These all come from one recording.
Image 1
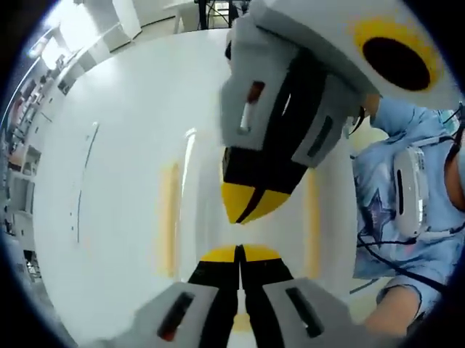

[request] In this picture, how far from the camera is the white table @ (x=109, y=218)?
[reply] ~0.197 m.
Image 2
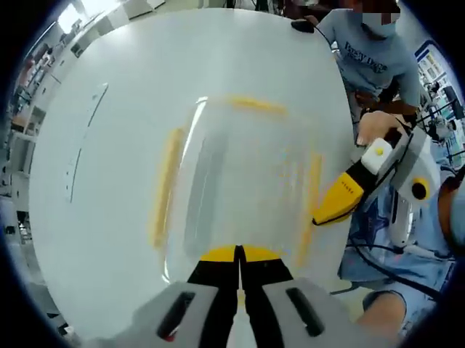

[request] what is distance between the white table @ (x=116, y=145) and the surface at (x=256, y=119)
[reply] ~0.247 m.
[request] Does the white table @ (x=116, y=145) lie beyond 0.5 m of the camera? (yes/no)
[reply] No.
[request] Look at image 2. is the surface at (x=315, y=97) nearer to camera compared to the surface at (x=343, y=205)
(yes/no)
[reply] No.
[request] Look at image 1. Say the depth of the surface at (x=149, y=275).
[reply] ~0.173 m.
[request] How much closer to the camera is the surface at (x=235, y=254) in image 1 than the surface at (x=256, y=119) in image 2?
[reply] 0.138 m.
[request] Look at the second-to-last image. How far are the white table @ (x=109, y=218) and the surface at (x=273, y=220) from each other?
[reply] ~0.282 m.
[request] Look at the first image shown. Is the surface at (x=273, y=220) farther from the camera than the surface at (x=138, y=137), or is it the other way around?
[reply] The surface at (x=138, y=137).
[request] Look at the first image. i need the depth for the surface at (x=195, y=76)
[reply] ~0.284 m.
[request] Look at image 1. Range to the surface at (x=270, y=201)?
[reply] ~0.095 m.
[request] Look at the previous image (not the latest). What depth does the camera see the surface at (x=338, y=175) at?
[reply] ~0.221 m.
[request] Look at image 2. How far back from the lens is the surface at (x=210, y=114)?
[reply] ~0.223 m.
